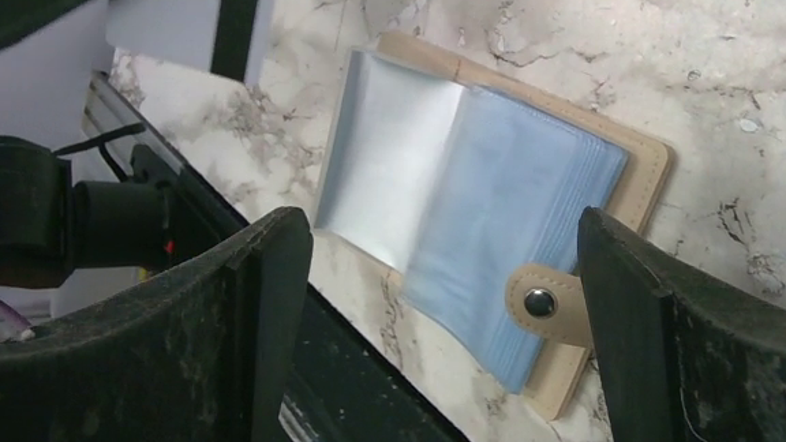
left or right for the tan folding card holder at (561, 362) right
